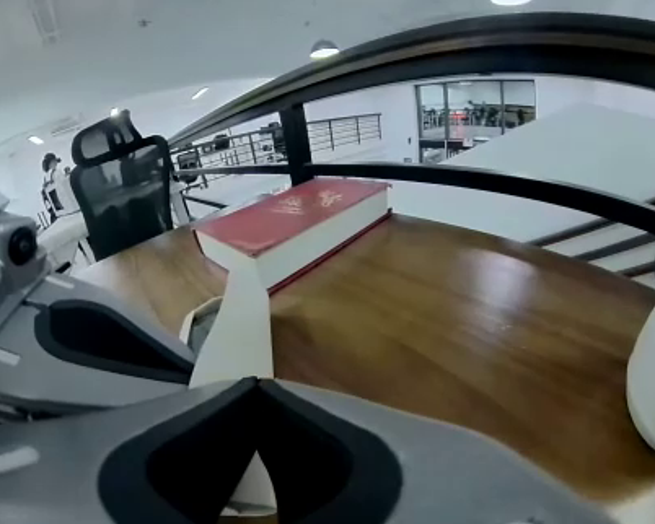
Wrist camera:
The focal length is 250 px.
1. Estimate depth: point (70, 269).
68.6 cm or so.
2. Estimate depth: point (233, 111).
64.9 cm or so.
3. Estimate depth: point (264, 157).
476.0 cm or so.
